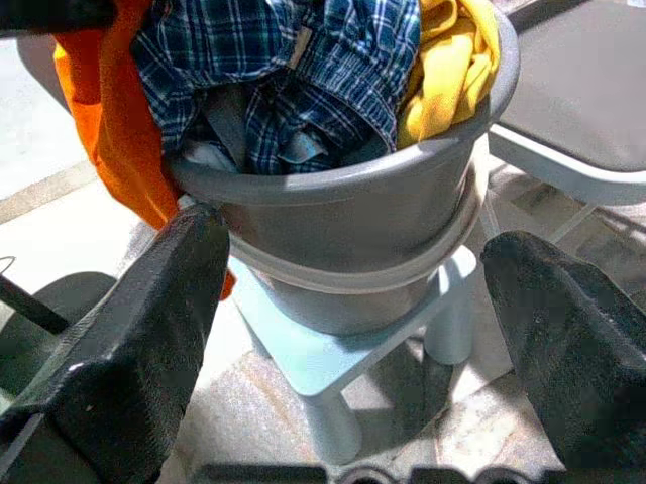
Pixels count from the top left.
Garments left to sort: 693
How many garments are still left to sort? 693 garments
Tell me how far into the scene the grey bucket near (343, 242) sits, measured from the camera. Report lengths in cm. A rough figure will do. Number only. 29
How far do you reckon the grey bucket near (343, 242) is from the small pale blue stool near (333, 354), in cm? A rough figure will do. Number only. 27
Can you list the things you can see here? Bucket, clothes, stool, tiled floor, black gripper fingers
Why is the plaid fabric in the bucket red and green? The plaid fabric is actually blue and white, not red and green.
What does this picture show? A grey bucket full of colourful clothes sits on a pale blue stool on a sunlit tiled floor, between two black gripper fingers.
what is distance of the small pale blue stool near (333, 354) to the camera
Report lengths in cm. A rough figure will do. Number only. 52
